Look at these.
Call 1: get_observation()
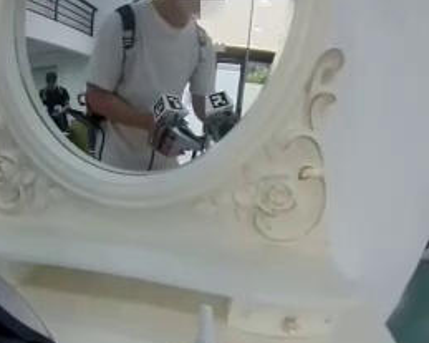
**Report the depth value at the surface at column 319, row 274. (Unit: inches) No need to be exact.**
about 14 inches

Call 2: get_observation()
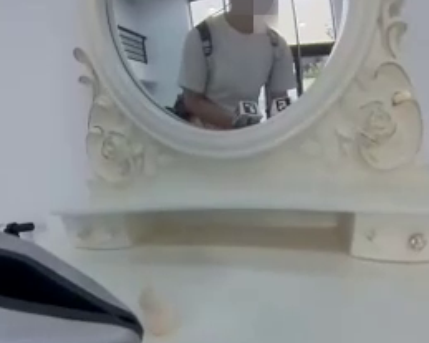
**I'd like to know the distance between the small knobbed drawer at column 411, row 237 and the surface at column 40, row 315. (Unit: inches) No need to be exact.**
about 16 inches

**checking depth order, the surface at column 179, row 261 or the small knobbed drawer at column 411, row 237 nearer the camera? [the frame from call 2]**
the small knobbed drawer at column 411, row 237

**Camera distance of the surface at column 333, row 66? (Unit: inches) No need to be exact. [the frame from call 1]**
about 13 inches

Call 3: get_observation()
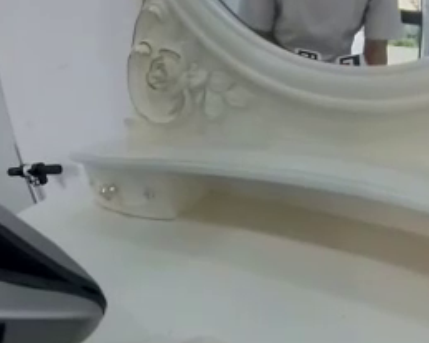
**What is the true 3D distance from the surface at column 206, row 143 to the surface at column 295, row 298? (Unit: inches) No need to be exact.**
about 10 inches

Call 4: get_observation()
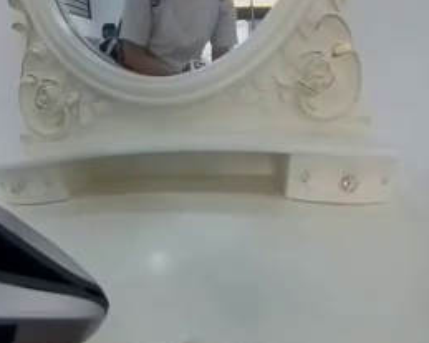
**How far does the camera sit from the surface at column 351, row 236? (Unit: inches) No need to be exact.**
about 11 inches

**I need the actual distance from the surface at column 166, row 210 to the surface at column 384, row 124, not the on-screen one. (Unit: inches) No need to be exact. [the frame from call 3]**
about 11 inches

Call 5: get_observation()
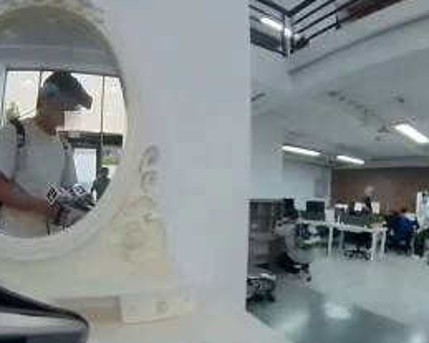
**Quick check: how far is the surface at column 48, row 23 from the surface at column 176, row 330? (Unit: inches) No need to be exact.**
about 32 inches

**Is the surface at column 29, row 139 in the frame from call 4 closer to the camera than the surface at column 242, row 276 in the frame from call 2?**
no

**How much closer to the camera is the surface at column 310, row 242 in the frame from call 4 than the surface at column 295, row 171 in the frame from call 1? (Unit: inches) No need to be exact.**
4 inches

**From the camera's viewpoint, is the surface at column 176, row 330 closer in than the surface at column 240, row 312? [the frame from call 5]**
yes

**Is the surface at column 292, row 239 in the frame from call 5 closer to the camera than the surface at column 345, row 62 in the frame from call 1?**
no

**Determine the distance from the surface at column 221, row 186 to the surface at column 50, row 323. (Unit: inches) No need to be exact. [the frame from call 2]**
about 16 inches

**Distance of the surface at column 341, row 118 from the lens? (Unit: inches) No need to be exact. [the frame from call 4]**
about 17 inches

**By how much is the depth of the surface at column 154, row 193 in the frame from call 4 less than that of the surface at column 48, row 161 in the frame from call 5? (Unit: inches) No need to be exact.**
6 inches

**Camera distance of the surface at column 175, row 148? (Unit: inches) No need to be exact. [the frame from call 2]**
about 19 inches

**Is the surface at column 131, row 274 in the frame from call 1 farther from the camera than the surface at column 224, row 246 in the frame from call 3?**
yes

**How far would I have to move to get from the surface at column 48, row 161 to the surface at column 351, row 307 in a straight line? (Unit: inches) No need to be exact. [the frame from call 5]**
about 119 inches

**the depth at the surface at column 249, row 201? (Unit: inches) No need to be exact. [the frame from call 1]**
about 15 inches

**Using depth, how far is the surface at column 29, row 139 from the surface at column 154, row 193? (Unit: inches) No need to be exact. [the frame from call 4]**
about 13 inches

